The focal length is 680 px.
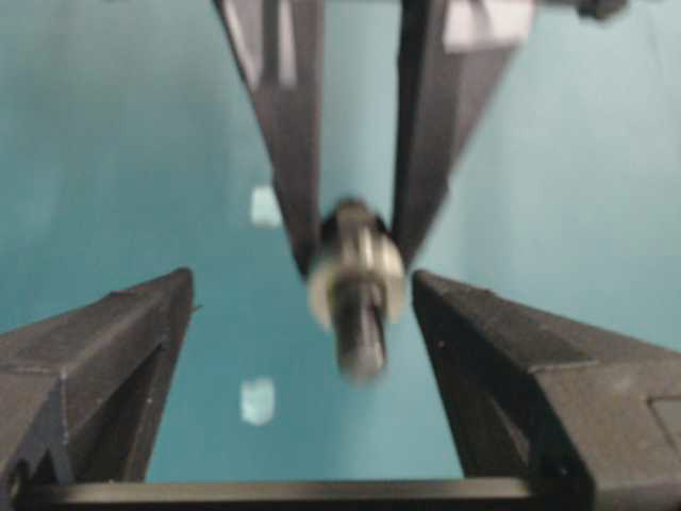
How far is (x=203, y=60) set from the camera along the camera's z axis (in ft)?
0.92

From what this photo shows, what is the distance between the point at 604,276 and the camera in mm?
265

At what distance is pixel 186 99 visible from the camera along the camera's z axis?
10.68 inches

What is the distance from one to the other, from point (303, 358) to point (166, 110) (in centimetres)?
11.2

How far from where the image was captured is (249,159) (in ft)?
0.87

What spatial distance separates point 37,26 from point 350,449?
0.21 meters

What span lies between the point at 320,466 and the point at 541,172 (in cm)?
14.5

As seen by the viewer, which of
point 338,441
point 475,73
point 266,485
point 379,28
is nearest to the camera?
point 266,485

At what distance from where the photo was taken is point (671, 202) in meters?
0.28

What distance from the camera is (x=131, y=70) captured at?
272 millimetres

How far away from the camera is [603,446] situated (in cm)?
6.9

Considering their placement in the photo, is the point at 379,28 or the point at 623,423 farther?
the point at 379,28

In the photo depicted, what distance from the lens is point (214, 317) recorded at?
0.815 feet

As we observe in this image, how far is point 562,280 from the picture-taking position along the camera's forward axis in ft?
0.86

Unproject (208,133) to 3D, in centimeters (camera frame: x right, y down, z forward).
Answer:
(-4.7, -4.6, 26.7)

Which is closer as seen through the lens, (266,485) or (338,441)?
(266,485)

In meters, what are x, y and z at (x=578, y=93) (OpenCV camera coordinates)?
(0.109, -0.069, 0.293)

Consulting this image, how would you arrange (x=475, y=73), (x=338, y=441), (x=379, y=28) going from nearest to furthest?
(x=475, y=73), (x=338, y=441), (x=379, y=28)

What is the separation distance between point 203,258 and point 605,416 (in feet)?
0.64

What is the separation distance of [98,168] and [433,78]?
0.549ft

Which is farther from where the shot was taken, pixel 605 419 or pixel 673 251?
pixel 673 251

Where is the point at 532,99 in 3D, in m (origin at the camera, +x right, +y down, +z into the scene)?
(0.087, -0.065, 0.289)

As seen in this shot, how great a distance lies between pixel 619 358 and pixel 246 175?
0.20 metres
